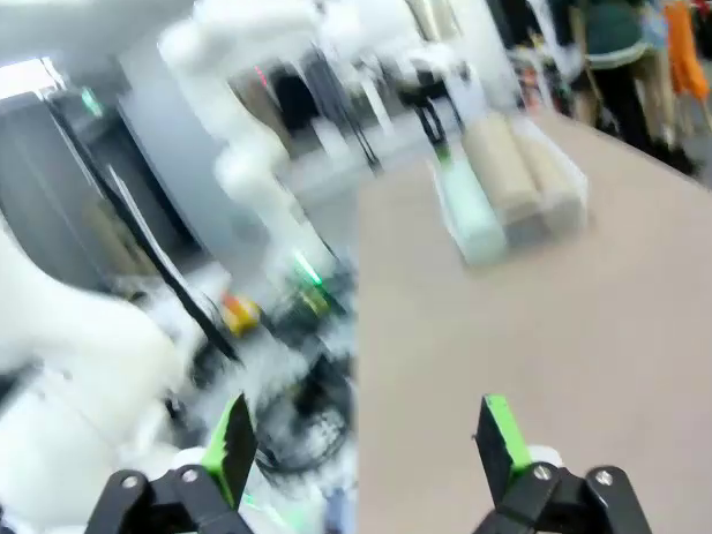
From the lens, pixel <676, 298> is about 369 millimetres away.
From where the picture was taken, the tan table seen at <567, 333> is about 419 millimetres away.
The estimated depth of pixel <212, 105> from the camera is 913 millimetres.
From the viewpoint of this photo, pixel <62, 147> is 2975 millimetres away.
Relative to the camera, pixel <179, 441> sits at a depth of 783 millimetres.
In this image, the depth of pixel <204, 285> is roughly 1337 millimetres.
The straight-line distance between pixel <676, 298> and the tan table seen at <567, 333> is 139 millimetres.
Seen from the camera, pixel <379, 412> lies further off than pixel <650, 496> by about 224 millimetres.
